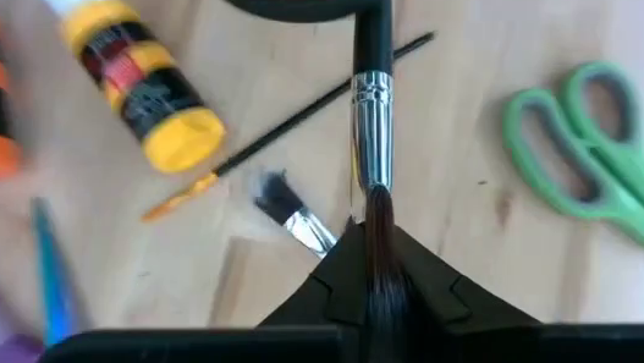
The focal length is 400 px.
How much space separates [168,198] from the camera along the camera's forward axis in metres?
0.194

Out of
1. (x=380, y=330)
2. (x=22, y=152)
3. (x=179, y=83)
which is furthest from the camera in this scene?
(x=22, y=152)

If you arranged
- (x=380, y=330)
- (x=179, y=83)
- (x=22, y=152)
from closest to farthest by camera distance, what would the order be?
(x=380, y=330)
(x=179, y=83)
(x=22, y=152)

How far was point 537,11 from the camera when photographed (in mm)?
206

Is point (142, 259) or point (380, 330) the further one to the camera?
point (142, 259)

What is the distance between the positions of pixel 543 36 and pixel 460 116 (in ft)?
0.214

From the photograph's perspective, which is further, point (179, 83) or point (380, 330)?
point (179, 83)

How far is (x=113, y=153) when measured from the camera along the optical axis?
0.644ft

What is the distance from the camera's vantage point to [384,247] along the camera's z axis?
91 millimetres

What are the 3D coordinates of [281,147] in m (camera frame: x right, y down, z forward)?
(-0.019, -0.017, 0.197)

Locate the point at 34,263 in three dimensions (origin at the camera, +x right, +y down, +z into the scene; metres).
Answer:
(-0.131, 0.037, 0.190)

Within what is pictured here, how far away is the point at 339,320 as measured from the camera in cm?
6.1

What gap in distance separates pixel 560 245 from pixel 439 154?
75mm

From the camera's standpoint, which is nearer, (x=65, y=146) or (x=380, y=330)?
(x=380, y=330)

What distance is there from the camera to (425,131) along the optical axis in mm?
198

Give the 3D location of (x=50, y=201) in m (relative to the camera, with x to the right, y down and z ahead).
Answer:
(-0.126, 0.009, 0.193)

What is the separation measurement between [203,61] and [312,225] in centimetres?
9.8

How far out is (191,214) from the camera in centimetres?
19.3

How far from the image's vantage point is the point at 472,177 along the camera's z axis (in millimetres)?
195

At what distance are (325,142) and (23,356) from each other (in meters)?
0.161

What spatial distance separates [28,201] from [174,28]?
0.107m

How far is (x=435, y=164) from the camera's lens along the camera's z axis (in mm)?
196

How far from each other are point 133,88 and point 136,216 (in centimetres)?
6.1
